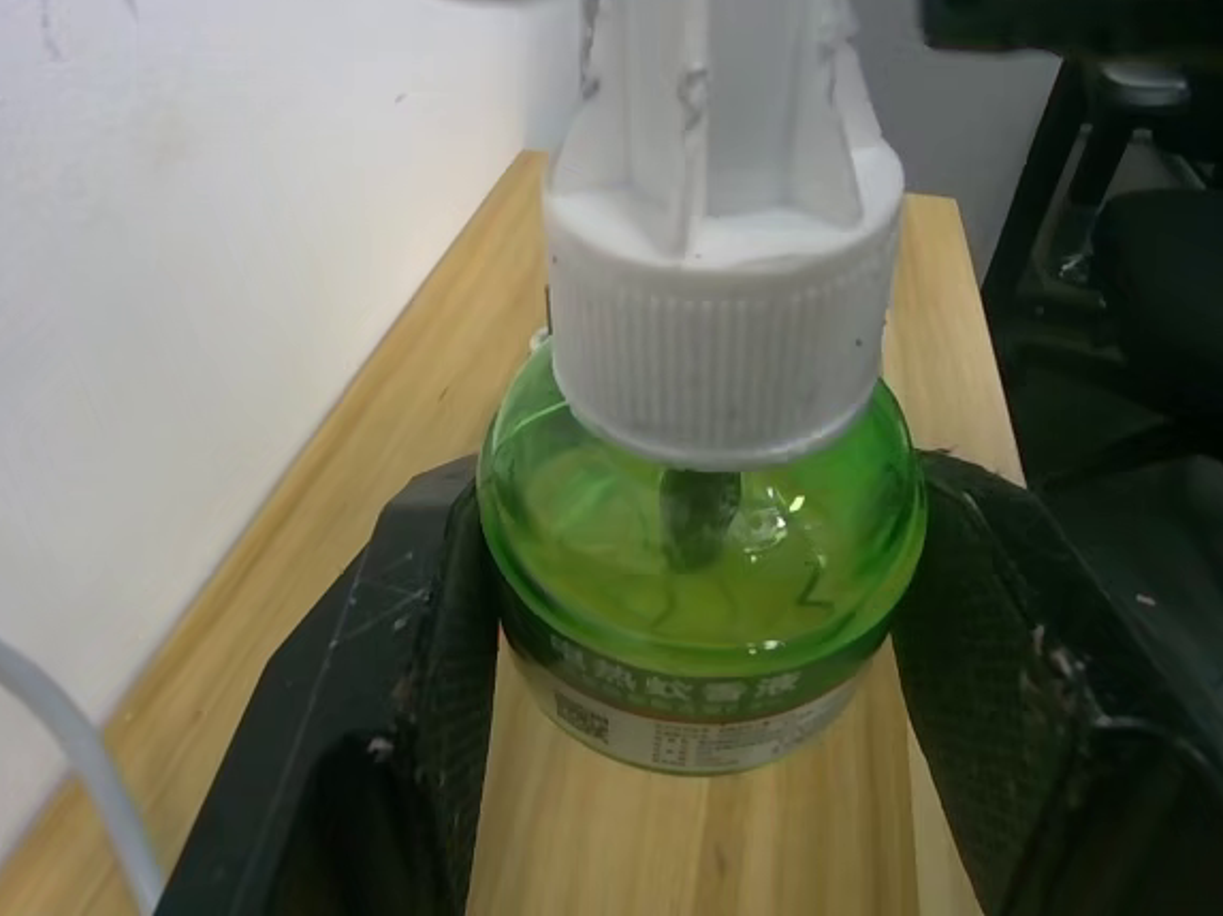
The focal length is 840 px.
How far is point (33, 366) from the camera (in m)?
0.226
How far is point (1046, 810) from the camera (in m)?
0.060
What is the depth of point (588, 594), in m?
0.069
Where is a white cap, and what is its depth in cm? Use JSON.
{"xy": [724, 188], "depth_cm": 5.6}
